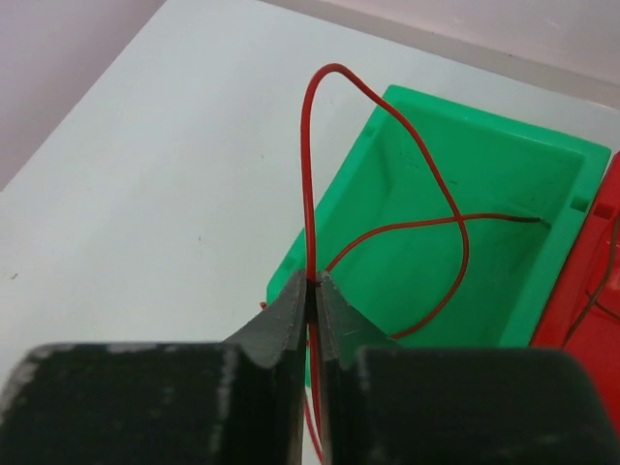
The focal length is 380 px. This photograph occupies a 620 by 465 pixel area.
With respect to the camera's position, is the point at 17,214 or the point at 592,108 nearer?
the point at 592,108

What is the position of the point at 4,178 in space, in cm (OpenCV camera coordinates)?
(-37.5, -6.8, 45.3)

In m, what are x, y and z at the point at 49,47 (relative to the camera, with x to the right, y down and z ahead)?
(-0.303, -0.214, 0.428)

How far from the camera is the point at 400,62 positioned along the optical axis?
332mm

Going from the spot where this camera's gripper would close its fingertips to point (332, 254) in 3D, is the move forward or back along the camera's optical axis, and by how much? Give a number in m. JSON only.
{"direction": "forward", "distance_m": 0.084}

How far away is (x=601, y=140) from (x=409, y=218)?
0.144 metres

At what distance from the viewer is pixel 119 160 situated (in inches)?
15.05

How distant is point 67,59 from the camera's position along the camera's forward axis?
0.446 meters

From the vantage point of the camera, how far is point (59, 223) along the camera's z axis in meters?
0.374

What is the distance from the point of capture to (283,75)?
36.4cm

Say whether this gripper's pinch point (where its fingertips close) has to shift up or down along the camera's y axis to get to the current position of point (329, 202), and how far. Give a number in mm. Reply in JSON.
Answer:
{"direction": "up", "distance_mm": 35}

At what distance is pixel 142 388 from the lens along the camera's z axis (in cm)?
3.2

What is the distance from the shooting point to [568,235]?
0.171 metres

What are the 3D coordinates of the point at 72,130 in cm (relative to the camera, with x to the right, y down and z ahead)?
(-27.2, -11.7, 42.0)

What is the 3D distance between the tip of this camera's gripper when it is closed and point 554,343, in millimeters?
107

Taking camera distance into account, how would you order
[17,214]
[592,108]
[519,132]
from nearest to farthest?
[519,132] → [592,108] → [17,214]

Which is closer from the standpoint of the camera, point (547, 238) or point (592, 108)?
point (547, 238)

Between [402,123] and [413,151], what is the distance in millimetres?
47

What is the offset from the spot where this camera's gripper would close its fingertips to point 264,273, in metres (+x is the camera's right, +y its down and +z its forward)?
(-0.037, 0.013, 0.144)

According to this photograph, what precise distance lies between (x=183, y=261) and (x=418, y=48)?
280 mm

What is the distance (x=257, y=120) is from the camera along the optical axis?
0.352 metres

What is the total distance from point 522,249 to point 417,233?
0.223ft

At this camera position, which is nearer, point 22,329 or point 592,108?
point 592,108

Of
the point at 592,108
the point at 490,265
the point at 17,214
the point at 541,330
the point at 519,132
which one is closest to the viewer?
the point at 541,330

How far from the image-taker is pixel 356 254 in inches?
10.62

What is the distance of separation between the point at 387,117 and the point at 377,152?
2.1 centimetres

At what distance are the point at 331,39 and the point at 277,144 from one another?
0.123 metres
